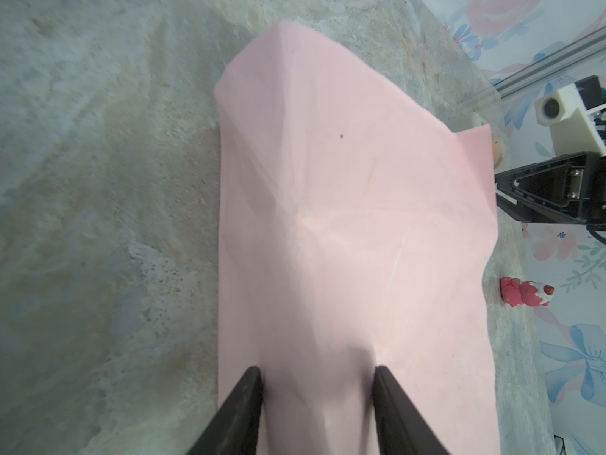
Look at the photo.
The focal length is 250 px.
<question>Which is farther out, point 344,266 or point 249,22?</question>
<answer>point 249,22</answer>
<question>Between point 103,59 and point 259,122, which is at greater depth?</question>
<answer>point 103,59</answer>
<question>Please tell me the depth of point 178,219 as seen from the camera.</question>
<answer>5.2 in</answer>
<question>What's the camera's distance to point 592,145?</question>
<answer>9.4 in</answer>
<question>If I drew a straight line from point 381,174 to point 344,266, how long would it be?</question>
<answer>1.5 in</answer>
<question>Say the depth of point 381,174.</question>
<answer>3.8 in</answer>
